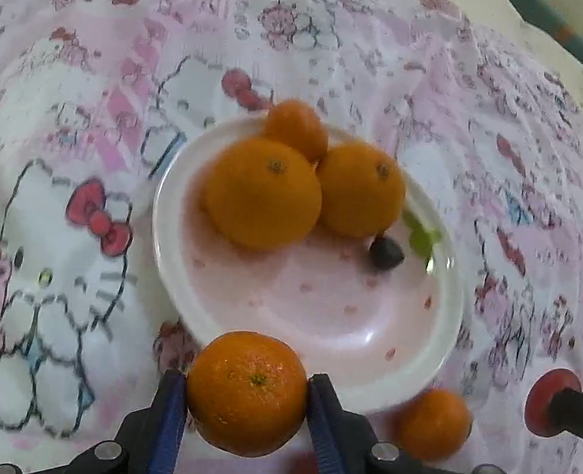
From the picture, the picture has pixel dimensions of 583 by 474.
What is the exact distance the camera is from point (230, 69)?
277 mm

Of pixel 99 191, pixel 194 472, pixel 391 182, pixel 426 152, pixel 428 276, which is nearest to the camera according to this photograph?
pixel 194 472

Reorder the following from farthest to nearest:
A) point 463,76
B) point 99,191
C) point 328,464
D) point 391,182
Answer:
1. point 463,76
2. point 391,182
3. point 99,191
4. point 328,464

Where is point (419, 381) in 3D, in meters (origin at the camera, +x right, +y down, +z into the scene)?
(0.072, 0.075, 0.178)

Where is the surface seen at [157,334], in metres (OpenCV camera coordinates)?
(-0.063, 0.045, 0.159)

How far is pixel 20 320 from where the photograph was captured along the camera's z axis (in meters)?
0.12

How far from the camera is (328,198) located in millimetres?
214

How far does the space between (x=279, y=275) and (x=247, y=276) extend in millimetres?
20

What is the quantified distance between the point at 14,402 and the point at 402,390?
18.9 cm

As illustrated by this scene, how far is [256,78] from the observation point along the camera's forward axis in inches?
11.14

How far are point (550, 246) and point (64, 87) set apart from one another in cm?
45.9

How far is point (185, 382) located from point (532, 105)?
26.41 inches

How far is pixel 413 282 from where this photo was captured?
0.24m

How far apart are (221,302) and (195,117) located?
0.14 m

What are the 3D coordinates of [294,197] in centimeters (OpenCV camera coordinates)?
(0.2, -2.0, 18.2)

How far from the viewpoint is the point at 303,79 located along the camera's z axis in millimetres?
296

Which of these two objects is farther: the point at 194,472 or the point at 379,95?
the point at 379,95

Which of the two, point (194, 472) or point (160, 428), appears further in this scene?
point (194, 472)

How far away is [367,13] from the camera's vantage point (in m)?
0.42

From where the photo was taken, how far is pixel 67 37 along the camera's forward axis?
0.703 feet

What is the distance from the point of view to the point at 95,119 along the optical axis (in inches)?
7.73

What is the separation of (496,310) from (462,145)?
182 millimetres
